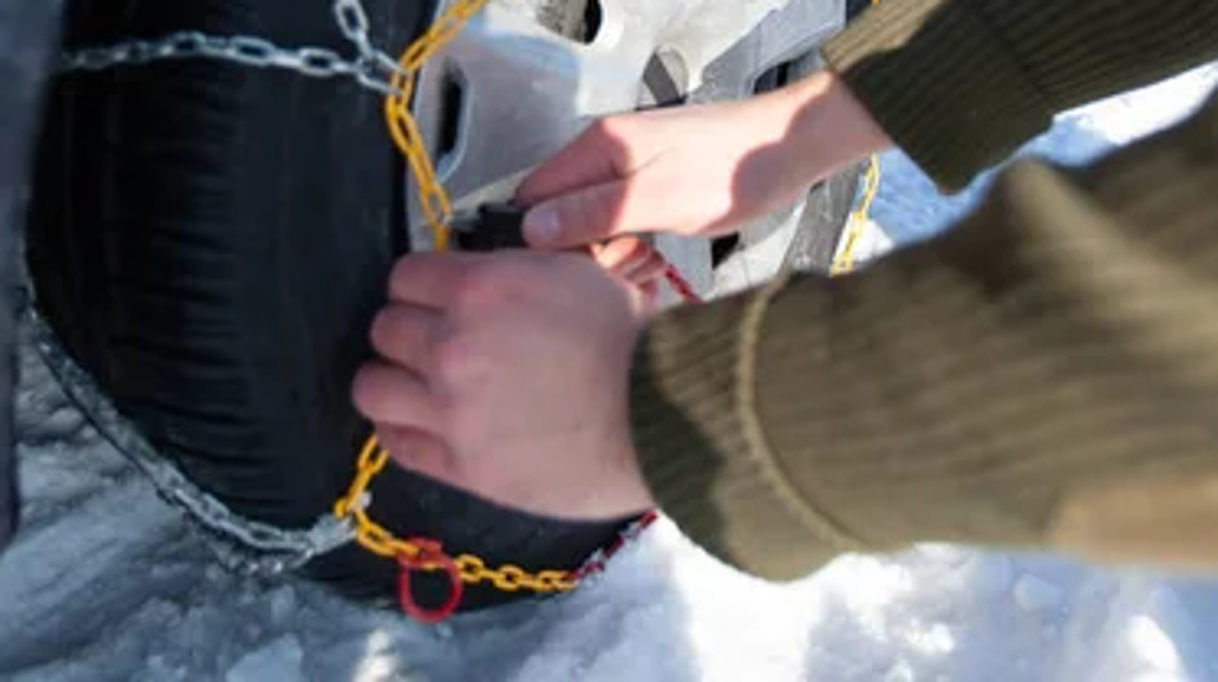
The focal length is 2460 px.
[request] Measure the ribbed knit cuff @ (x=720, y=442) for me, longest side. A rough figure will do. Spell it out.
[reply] Twelve centimetres
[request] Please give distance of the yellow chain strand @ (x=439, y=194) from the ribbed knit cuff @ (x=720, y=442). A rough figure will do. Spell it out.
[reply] Thirty-three centimetres
